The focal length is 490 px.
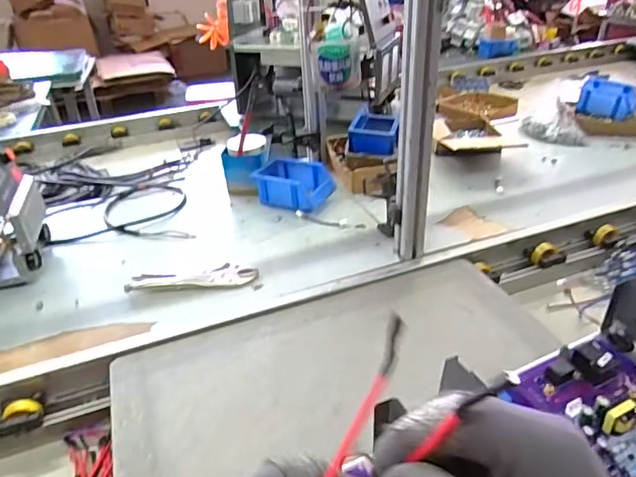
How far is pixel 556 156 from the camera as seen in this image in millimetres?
1227

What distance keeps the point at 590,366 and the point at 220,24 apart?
147.3cm

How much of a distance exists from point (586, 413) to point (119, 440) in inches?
19.80

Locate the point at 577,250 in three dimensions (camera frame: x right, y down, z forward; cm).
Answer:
(49.9, 2.3, 93.5)

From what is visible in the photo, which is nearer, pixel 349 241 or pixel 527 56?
pixel 349 241

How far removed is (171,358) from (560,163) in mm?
1010

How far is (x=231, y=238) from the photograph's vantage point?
0.942 meters

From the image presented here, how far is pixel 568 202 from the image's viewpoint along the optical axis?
1.025m

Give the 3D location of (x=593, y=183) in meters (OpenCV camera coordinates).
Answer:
(0.622, -0.124, 1.096)

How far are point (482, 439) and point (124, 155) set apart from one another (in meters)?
1.553

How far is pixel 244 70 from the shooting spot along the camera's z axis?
60.03 inches

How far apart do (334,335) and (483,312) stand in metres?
0.235

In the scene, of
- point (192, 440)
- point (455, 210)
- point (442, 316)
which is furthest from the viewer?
point (455, 210)

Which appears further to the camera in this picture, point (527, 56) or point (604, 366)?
point (527, 56)

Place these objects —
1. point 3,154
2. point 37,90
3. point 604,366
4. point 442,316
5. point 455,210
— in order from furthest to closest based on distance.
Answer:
point 37,90
point 455,210
point 3,154
point 442,316
point 604,366

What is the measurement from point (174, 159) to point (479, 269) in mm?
1062

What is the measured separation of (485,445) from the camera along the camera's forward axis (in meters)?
0.192

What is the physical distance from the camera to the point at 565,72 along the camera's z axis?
2.177 metres

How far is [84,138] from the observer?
62.12 inches

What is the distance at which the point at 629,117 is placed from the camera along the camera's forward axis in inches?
50.68

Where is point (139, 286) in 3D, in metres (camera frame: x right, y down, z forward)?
(-0.299, 0.081, 0.812)

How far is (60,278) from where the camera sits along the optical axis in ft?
2.849
